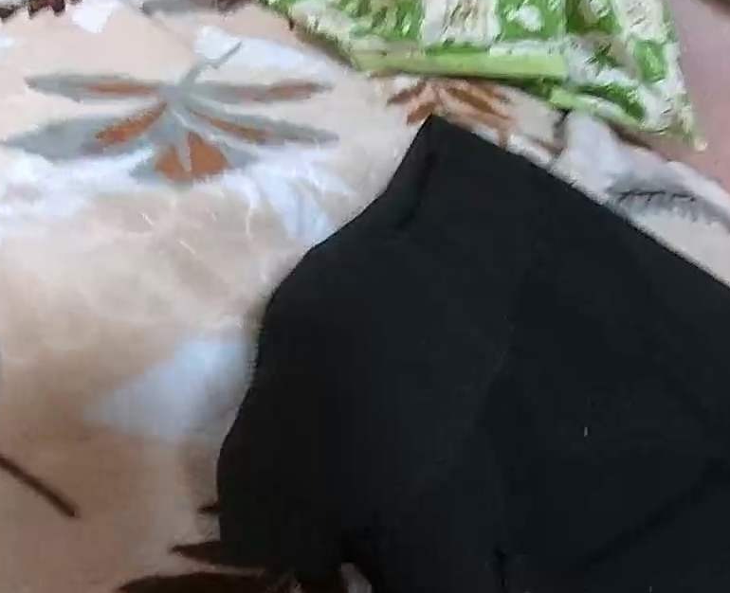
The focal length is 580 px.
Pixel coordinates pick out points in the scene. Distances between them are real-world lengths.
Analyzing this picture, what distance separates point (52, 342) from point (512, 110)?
0.29 metres

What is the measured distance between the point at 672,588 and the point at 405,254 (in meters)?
0.14

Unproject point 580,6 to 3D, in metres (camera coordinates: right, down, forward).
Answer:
(0.133, -0.203, 0.340)

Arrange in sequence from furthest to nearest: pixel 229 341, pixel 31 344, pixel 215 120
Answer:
pixel 215 120 → pixel 229 341 → pixel 31 344

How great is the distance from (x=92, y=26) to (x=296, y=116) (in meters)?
0.16

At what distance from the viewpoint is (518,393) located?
176mm

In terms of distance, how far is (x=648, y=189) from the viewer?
0.35m

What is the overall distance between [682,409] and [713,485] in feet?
0.10

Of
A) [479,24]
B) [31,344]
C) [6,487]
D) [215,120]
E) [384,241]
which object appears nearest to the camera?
[6,487]

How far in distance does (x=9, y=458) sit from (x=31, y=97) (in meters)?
0.20

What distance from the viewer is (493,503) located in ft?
0.48

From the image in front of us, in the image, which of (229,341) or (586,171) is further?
(586,171)

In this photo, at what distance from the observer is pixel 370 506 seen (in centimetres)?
13.4

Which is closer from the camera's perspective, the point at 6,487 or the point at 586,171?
the point at 6,487

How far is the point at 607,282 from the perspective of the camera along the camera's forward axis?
0.23m

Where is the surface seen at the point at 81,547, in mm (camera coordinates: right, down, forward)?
(-73, 57, 124)

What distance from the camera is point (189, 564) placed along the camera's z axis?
0.428 ft

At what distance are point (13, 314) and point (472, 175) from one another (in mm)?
190

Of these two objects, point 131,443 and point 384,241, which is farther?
point 384,241

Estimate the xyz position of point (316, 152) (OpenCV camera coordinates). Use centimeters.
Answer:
(-2.2, -6.2, 24.5)

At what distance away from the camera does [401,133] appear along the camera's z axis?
291mm

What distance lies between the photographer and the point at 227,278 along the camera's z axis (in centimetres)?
18.1

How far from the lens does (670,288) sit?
0.24m
